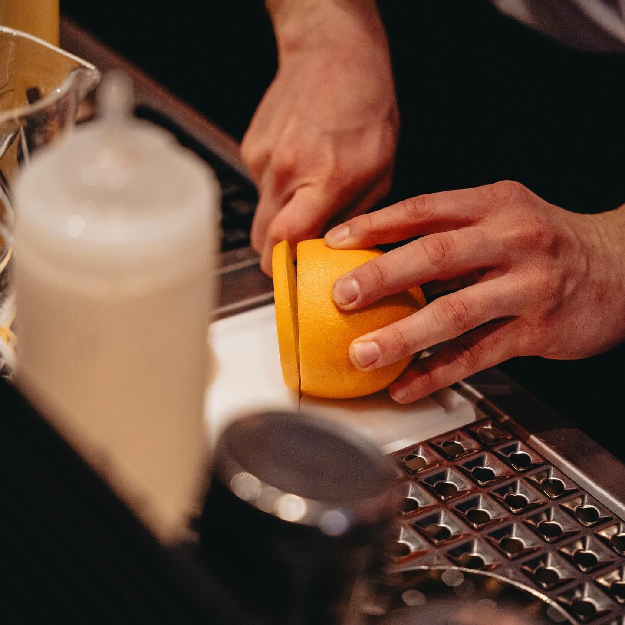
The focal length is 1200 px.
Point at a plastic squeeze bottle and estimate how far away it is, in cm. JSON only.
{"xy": [120, 302], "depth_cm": 40.4}
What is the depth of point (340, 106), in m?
0.796
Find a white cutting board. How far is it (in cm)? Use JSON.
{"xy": [269, 392], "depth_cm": 65.2}
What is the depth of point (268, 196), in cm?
75.2
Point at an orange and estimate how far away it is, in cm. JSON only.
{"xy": [328, 322], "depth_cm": 62.0}
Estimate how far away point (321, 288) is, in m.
0.624
